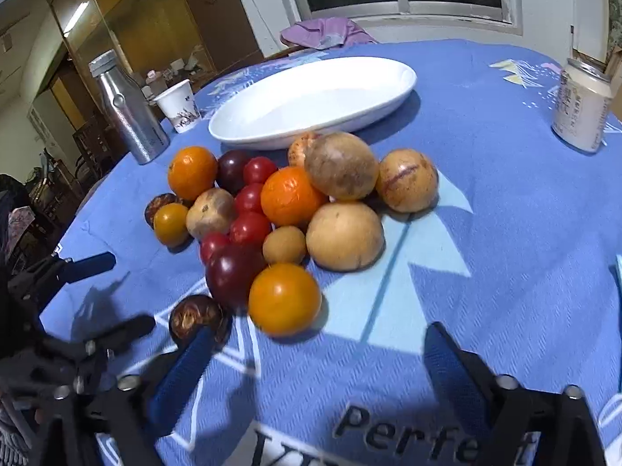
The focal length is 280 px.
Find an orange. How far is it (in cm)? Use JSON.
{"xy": [192, 168], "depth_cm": 19.6}
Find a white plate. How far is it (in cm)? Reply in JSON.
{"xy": [345, 93], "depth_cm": 31.3}
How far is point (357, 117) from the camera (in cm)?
21.3
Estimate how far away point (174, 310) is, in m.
0.154
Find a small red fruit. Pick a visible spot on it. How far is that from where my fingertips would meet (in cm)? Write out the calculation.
Where the fingertips would meet: at (322, 325), depth ≈ 12.9 cm
Small red fruit: at (259, 168), depth ≈ 21.1 cm
Ahead = object depth − fingertip depth = 21.1 − 12.9 = 8.2 cm
Right of the fingertips ≈ -5.0 cm
Down from the fingertips ≈ -10.2 cm
Straight-line distance = √(ahead² + right² + down²) = √(8.2² + (-5.0)² + (-10.2)²) = 14.0 cm
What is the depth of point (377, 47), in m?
0.447
